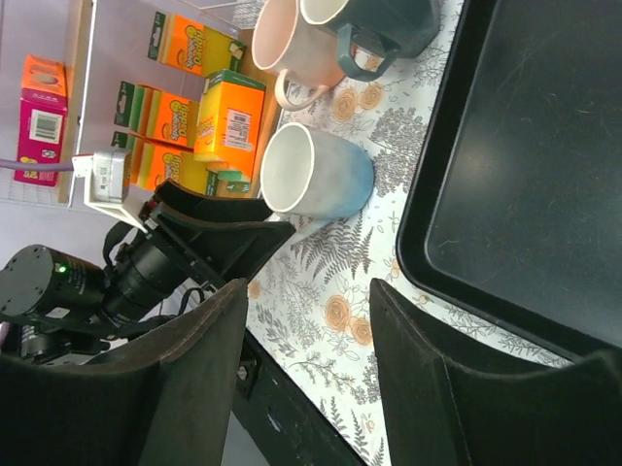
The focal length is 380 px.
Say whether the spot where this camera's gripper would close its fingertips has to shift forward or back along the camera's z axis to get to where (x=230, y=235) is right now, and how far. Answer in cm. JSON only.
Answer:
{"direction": "forward", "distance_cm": 18.0}

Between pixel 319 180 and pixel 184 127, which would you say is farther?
pixel 184 127

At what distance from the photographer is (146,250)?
0.339 m

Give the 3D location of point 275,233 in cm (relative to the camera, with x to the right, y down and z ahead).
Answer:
(-3.2, -0.3, 34.4)

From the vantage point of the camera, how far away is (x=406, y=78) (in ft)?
1.231

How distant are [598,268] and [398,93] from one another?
0.236m

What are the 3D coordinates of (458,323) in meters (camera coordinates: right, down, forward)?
(0.121, 0.072, 0.314)

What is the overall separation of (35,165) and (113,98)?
0.706ft

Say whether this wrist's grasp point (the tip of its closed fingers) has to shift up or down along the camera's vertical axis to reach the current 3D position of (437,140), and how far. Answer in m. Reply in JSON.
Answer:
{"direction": "up", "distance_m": 0.102}

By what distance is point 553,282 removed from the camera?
261 millimetres

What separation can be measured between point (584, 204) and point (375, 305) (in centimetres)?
20.4

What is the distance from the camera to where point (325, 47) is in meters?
0.406

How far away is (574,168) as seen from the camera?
0.843ft

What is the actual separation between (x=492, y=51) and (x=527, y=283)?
7.43 inches

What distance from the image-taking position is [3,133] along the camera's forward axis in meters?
0.595

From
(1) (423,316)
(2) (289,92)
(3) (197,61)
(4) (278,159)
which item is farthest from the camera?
(3) (197,61)

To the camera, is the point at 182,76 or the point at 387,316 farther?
the point at 182,76

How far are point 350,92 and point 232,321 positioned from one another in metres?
0.376

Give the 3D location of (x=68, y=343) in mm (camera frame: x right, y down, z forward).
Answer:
(-226, 99, 352)

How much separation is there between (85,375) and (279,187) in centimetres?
36.4

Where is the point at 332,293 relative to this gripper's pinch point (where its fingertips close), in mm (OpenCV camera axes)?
(26, 45, 283)

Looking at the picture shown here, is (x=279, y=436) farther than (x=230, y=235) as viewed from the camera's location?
Yes

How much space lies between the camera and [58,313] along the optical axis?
0.305 meters

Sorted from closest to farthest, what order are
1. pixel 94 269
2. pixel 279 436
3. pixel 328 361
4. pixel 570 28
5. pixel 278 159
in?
1. pixel 570 28
2. pixel 94 269
3. pixel 278 159
4. pixel 328 361
5. pixel 279 436

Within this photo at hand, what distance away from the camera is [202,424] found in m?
0.089

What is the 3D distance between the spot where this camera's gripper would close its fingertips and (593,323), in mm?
208

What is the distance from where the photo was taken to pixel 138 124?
582 mm
